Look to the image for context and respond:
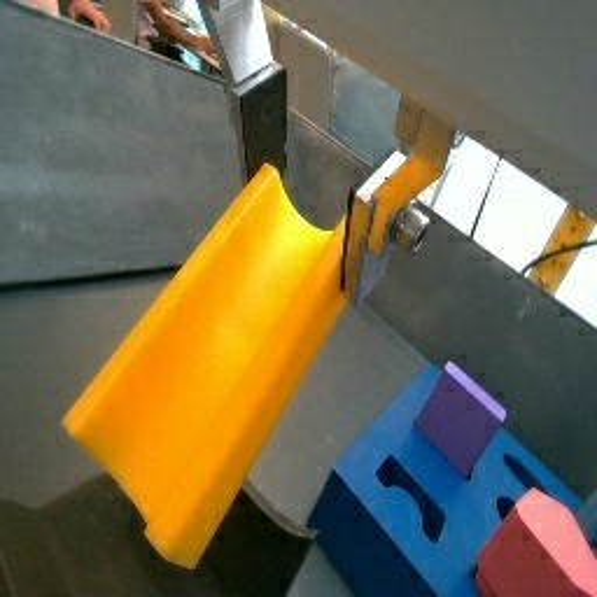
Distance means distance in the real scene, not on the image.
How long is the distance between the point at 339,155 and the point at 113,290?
421 millimetres

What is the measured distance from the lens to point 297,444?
326 millimetres

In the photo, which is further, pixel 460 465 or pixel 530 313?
pixel 530 313

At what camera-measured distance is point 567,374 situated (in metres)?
0.47

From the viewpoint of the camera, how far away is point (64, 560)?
0.19m

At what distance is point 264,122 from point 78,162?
0.31m

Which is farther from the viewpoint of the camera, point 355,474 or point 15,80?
point 15,80

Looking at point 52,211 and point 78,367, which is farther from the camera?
point 52,211

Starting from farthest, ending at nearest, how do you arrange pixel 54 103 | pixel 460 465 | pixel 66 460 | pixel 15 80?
pixel 54 103 > pixel 15 80 > pixel 460 465 > pixel 66 460

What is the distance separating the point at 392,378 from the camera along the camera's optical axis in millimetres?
476

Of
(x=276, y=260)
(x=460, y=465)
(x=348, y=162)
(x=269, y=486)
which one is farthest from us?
(x=348, y=162)

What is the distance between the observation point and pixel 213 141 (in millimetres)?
512

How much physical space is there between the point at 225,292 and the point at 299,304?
26mm

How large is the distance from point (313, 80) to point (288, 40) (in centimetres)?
16.1

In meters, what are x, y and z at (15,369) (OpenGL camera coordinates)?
(-0.200, -0.039, -0.260)

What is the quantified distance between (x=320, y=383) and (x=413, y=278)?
24.7cm

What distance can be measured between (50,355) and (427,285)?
486 millimetres

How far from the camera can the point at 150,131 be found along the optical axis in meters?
0.43

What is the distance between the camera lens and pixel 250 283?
5.16 inches

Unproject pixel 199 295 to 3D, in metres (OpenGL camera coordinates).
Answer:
(-0.030, 0.001, -0.119)

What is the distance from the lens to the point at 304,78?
4.866ft

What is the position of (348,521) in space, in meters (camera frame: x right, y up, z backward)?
(0.039, -0.114, -0.247)

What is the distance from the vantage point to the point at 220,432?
10.5 cm
